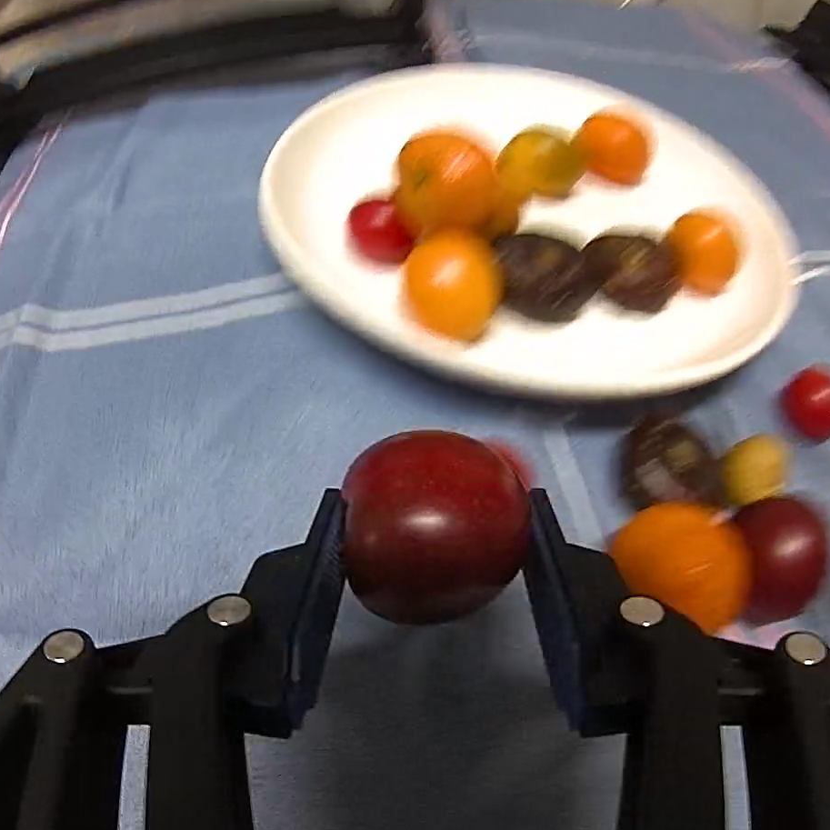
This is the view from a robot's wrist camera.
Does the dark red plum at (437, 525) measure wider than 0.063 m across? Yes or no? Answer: no
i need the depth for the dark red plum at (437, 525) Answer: around 3.6 in
